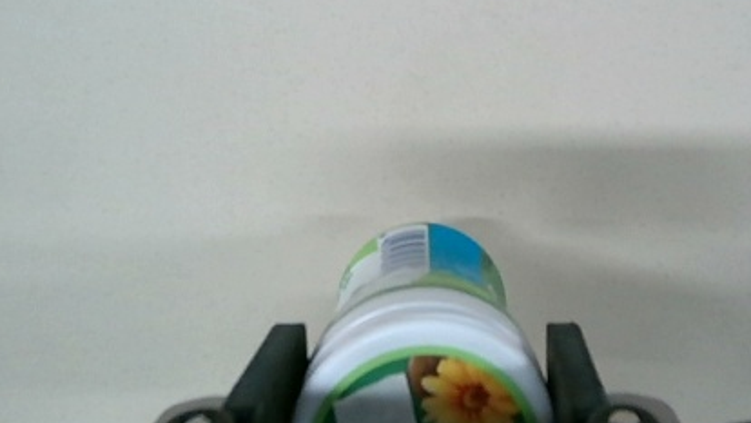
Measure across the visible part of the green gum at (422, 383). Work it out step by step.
Physical size ~ 4.6 cm
Opposite edges: (303, 383), (543, 383)
Size in the image = 543 - 303 = 240 px
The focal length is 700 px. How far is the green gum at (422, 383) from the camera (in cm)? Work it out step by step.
Depth = focal length * physical size / size in the image = 700 * 4.6 / 240 = 13.4 cm
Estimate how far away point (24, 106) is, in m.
0.25
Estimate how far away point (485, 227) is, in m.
0.26
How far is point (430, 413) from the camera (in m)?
0.13
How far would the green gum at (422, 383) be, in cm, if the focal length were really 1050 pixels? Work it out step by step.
Depth = focal length * physical size / size in the image = 1050 * 4.6 / 240 = 20.1 cm
